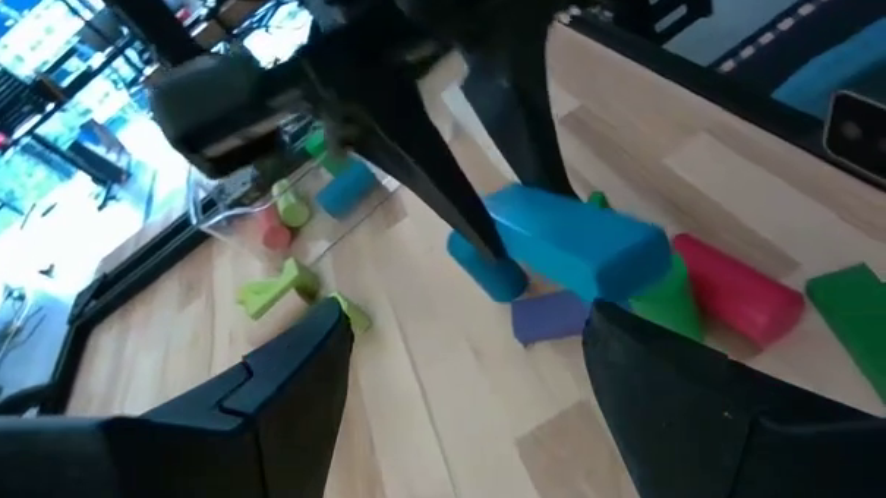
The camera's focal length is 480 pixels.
Q: Compared with the jaws, is the red cylinder near column 741, row 296 on the left or the right?
A: right
Q: Distance from the jaw tips to the red cylinder near column 741, row 296 along the approach axis, in cm? Digits only.
A: 10.3
Q: Tell me how much farther the gripper must advance to line up with the blue cylinder near column 500, row 276. Report lengths in cm. Digits only.
A: 17.9
Q: How far is the blue cylinder near column 500, row 276 displaced sideways from the gripper fingers, in cm? Digits only. Count left as positive.
A: -3.9
